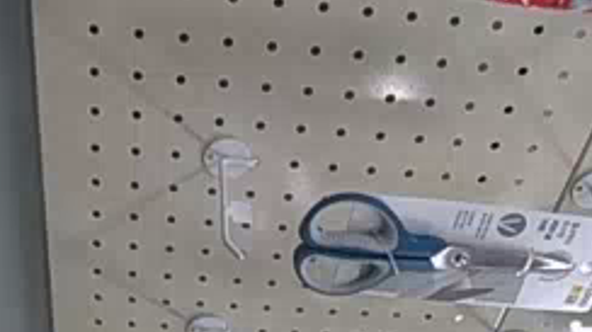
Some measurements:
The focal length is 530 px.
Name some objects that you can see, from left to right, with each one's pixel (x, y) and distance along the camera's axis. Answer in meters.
white pegboard hook: [229, 158], 0.380 m
blue-handled scissors: [353, 243], 0.312 m

